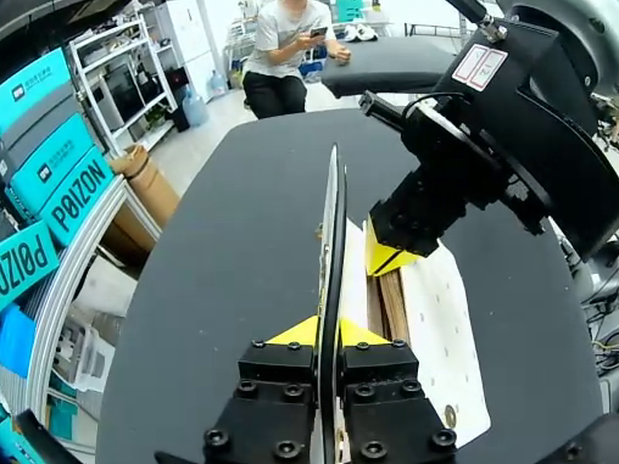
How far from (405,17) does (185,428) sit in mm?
5054

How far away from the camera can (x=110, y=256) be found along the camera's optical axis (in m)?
1.260

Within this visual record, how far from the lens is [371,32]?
4.810 feet

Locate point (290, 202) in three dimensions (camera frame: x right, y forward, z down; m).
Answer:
(-0.032, 0.429, -0.049)

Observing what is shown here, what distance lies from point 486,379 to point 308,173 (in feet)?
1.414

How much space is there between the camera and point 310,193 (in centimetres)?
43.7

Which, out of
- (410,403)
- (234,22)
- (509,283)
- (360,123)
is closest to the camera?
(410,403)

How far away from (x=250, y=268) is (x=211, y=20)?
5011mm

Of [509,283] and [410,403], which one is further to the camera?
[509,283]

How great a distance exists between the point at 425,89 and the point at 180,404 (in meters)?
1.188

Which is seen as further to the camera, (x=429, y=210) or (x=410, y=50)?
(x=410, y=50)

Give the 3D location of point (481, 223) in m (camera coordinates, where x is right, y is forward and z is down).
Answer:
(0.253, 0.320, -0.012)

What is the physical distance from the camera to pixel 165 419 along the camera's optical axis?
224 mm

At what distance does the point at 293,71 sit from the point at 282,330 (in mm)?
1549

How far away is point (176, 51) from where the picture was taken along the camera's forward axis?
2.898m

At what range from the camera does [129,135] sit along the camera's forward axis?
2434mm

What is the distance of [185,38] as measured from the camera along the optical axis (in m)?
2.916

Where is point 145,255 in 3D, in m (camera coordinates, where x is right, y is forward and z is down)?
(-0.889, 1.190, 0.127)

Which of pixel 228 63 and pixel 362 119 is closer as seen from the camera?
pixel 362 119

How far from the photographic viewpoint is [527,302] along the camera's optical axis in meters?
0.228

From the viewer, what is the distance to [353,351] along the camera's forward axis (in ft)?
0.280

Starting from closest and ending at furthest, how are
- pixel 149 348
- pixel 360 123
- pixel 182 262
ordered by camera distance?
pixel 149 348 → pixel 182 262 → pixel 360 123

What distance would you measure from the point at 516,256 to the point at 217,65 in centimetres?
515.5
